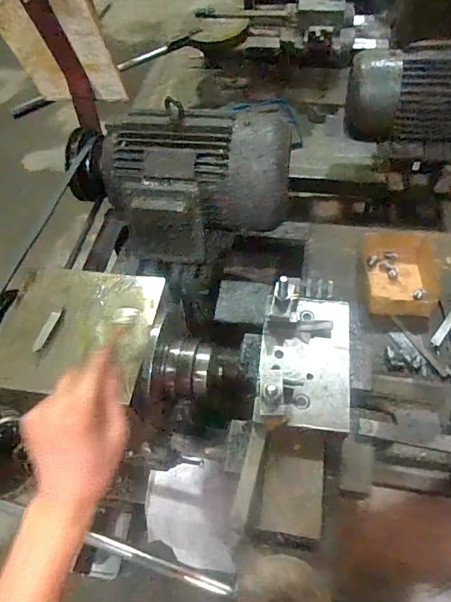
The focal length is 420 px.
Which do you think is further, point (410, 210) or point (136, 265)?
point (410, 210)

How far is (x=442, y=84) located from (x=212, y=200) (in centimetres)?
52.9

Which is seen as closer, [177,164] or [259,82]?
[177,164]

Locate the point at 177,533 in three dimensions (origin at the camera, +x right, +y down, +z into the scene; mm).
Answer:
(-75, 364, 661)

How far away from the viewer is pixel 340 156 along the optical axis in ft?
3.326

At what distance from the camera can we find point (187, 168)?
666 millimetres

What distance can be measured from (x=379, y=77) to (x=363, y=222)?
0.747 meters

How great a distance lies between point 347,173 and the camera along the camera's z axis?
3.187ft

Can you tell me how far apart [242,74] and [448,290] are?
0.828 meters

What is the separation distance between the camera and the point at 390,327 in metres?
0.762

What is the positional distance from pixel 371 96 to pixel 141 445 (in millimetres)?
757

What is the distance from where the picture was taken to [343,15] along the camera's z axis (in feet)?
3.453

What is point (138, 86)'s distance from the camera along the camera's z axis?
1267 mm

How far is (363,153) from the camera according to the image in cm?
101.4

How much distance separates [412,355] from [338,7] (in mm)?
883

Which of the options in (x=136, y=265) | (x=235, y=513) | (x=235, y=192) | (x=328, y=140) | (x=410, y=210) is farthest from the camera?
(x=410, y=210)

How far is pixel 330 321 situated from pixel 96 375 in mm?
323

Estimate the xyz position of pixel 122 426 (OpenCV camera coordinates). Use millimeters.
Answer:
(-84, 102, 344)

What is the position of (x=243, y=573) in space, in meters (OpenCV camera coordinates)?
(0.019, 0.283, 0.440)

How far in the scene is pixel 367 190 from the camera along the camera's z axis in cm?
145.2

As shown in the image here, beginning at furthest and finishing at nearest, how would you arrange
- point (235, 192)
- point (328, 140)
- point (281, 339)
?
point (328, 140) → point (235, 192) → point (281, 339)

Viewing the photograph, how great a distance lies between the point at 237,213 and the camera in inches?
26.96

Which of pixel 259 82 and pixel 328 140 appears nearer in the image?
pixel 328 140
